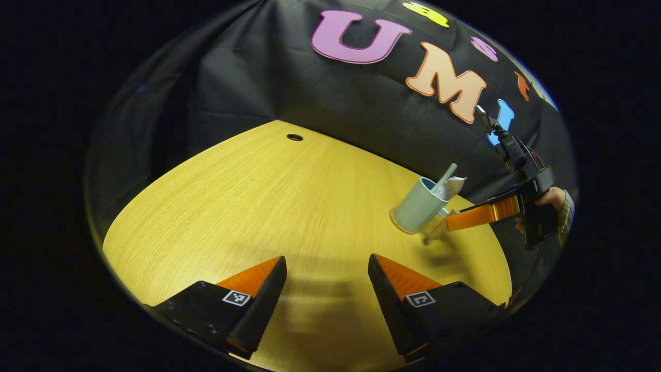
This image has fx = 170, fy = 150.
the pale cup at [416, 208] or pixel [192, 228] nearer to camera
pixel [192, 228]
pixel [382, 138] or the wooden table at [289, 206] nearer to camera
the wooden table at [289, 206]
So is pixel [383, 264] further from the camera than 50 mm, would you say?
yes
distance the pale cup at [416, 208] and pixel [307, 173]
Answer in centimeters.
around 24.4 cm
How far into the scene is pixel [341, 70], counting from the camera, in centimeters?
around 39.4 cm
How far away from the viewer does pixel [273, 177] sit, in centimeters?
around 29.7 cm
